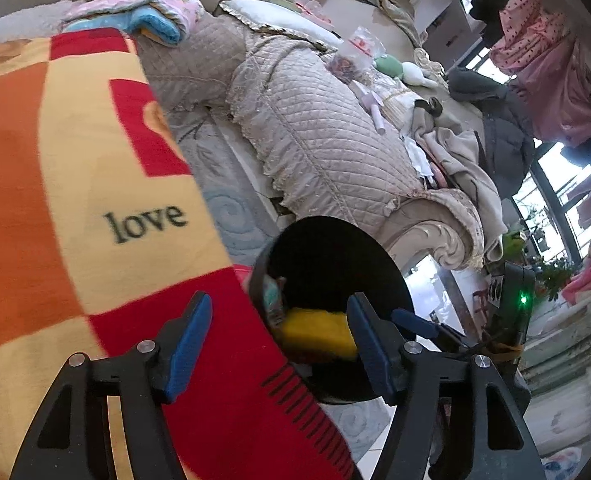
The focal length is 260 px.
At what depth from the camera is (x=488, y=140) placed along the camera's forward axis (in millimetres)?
878

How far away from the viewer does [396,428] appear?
48 mm

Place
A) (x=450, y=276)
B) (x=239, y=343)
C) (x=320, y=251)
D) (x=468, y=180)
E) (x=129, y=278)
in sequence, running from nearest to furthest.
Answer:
(x=129, y=278) < (x=239, y=343) < (x=320, y=251) < (x=468, y=180) < (x=450, y=276)

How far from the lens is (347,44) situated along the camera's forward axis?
0.851 m

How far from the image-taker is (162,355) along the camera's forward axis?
0.070 meters

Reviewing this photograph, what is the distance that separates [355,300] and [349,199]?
613 mm

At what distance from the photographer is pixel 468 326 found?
1500 millimetres

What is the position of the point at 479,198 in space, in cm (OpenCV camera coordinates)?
(61.6, -13.2, 68.0)

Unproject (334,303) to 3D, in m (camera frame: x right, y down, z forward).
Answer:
(0.058, 0.094, 0.367)

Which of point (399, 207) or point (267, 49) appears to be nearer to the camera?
point (399, 207)

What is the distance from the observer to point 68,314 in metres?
0.093

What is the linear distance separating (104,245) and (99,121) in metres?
0.127

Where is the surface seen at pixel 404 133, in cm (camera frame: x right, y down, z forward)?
(44.8, -42.7, 90.7)

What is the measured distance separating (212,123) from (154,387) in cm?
113.6

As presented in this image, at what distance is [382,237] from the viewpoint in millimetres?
696

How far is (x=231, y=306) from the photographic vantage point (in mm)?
163

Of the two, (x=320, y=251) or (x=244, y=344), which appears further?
(x=320, y=251)

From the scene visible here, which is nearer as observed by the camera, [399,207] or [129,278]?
[129,278]

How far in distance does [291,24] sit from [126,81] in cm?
119.8

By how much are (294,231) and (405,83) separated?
121.1cm

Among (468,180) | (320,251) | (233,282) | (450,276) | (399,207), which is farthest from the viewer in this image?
(450,276)

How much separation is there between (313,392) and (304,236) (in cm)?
16.4

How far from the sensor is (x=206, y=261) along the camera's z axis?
167 mm
